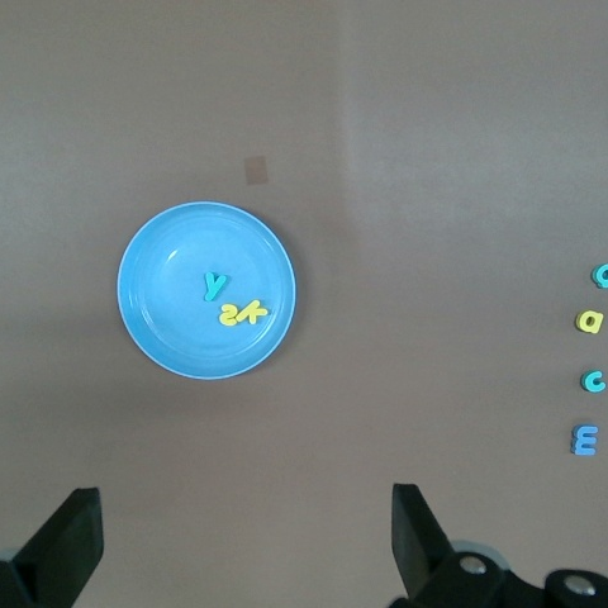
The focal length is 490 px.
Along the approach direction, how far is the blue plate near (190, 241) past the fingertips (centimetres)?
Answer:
40.0 cm.
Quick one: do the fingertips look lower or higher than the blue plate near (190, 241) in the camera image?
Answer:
Lower.
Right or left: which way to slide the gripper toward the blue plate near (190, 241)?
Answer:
left
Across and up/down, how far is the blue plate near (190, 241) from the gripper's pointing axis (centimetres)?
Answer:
Left 9.1 cm and up 10.4 cm.
